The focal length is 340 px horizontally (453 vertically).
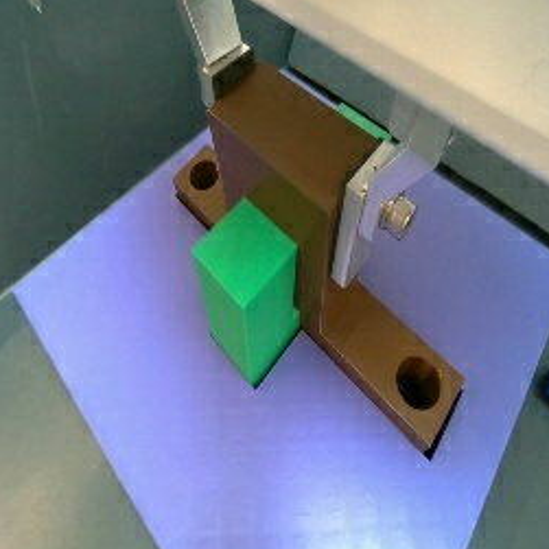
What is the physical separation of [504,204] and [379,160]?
0.809 ft

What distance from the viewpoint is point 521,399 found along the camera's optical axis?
0.164 m

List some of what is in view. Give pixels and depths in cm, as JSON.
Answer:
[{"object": "board", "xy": [127, 370], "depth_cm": 16.8}]

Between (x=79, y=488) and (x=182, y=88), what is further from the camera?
(x=182, y=88)

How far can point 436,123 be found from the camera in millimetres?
89

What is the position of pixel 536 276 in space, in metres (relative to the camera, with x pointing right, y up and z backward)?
(0.150, -0.001, -0.196)

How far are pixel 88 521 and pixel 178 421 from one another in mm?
81

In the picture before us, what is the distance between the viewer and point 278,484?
5.76 inches

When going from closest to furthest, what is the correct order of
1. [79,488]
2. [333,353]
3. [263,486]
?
[263,486] → [333,353] → [79,488]

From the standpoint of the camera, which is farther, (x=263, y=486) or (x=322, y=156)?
(x=263, y=486)

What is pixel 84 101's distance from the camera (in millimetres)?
251

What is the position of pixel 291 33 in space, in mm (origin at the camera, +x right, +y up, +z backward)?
(19, 199, -375)

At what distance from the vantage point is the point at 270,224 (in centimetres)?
14.0

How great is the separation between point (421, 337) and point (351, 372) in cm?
4.3

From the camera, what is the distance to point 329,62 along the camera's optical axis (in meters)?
0.356

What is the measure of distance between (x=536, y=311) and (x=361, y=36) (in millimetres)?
176

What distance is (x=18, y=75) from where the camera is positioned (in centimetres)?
21.8

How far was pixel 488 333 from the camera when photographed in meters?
0.180
